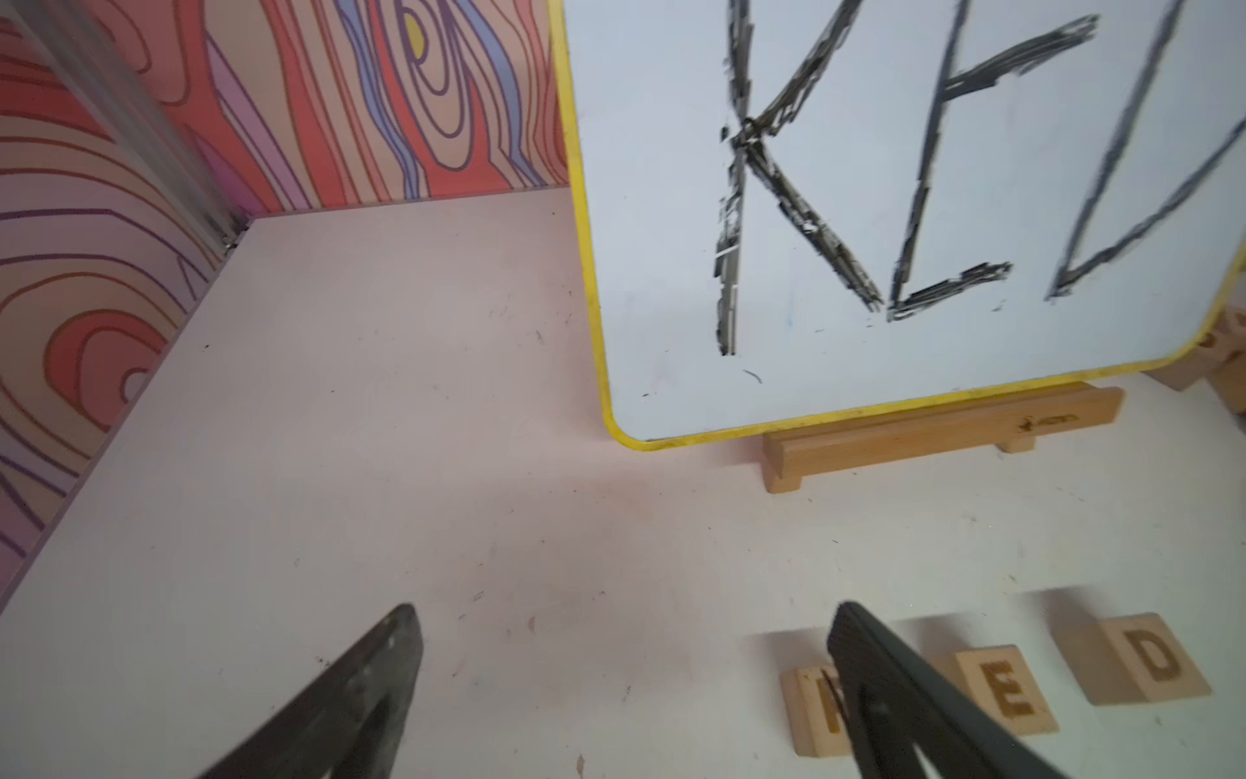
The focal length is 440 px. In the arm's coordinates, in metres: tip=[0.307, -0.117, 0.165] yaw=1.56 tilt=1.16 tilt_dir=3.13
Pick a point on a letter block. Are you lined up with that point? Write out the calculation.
Letter block: at (1126, 658)
Spot straight below the gripper: (622, 707)
Offset right in the image ≈ 0.226 m
Offset up in the image ≈ 0.012 m
Image right, in the arm's axes = (cos(yaw), sin(yaw)) = (cos(1.56), sin(1.56)) = (0.011, 1.000)
Image up, in the arm's axes = (-sin(yaw), cos(yaw)) = (-1.000, 0.011)
Move = offset right × image right + offset up × image up = 0.226 × (0.011, 1.000) + 0.012 × (-1.000, 0.011) = (-0.010, 0.226) m
New position = tip + move = (0.307, -0.117) + (-0.010, 0.226) = (0.297, 0.109) m
Length of the move = √((-0.010)² + 0.226²) = 0.226 m
Lined up (within 0.02 m)? 0.226 ≥ 0.02, so no
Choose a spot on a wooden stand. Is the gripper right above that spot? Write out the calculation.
Wooden stand: at (1006, 420)
Spot straight below the gripper: (622, 707)
Offset right in the image ≈ 0.205 m
Offset up in the image ≈ 0.111 m
Image right, in the arm's axes = (cos(yaw), sin(yaw)) = (cos(1.56), sin(1.56)) = (0.011, 1.000)
Image up, in the arm's axes = (-sin(yaw), cos(yaw)) = (-1.000, 0.011)
Move = offset right × image right + offset up × image up = 0.205 × (0.011, 1.000) + 0.111 × (-1.000, 0.011) = (-0.109, 0.206) m
New position = tip + move = (0.307, -0.117) + (-0.109, 0.206) = (0.198, 0.089) m
Length of the move = √((-0.109)² + 0.206²) = 0.233 m
Lined up (within 0.02 m)? 0.233 ≥ 0.02, so no
